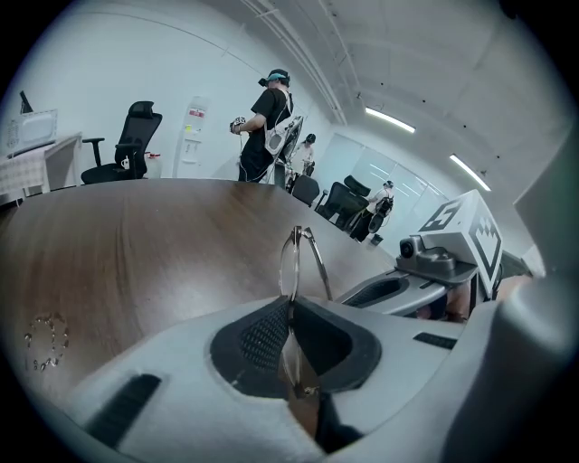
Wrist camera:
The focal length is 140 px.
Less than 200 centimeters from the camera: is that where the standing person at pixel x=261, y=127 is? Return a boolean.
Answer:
true
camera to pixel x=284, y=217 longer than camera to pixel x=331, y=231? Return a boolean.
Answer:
false
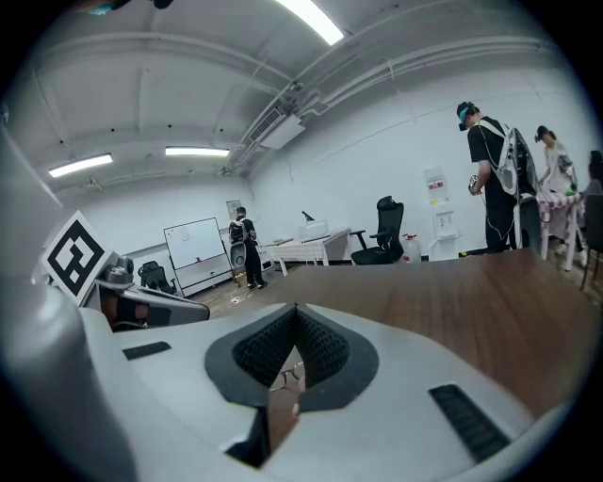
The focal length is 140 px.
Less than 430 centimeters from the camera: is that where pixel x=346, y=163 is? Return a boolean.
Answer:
true
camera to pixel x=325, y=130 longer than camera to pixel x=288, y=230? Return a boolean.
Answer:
false
